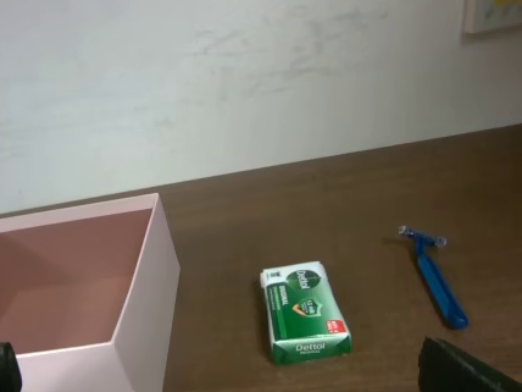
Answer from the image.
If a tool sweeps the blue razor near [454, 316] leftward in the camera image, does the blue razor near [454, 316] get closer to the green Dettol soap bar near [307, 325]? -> yes
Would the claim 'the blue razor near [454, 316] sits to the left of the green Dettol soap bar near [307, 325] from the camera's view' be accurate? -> no
